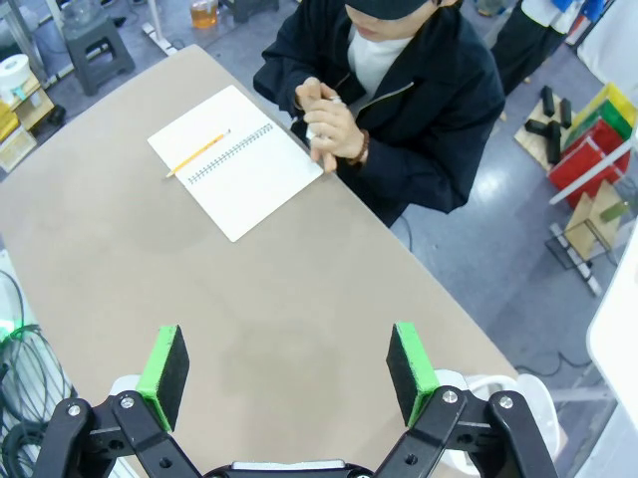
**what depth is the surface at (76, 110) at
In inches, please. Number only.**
62.7

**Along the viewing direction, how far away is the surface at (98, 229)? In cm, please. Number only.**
56.6

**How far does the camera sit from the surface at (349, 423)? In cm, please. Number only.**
51.4

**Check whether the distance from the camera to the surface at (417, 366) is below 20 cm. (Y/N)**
Y.

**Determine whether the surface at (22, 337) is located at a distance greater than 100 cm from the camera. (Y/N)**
N.

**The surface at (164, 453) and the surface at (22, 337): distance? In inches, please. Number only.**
32.9

